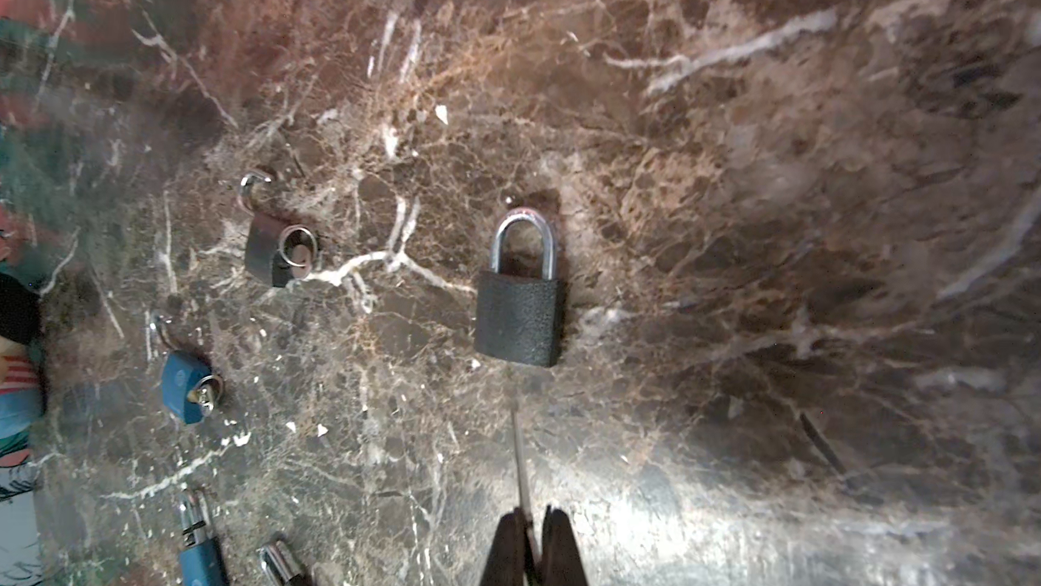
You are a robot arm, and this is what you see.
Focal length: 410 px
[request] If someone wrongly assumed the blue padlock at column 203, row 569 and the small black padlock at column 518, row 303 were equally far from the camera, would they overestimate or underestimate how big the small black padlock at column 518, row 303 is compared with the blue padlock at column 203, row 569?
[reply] Overestimate
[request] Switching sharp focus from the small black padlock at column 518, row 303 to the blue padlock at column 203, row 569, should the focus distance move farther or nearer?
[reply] Farther
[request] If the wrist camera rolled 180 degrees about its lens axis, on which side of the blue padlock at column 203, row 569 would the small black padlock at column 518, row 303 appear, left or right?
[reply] Left
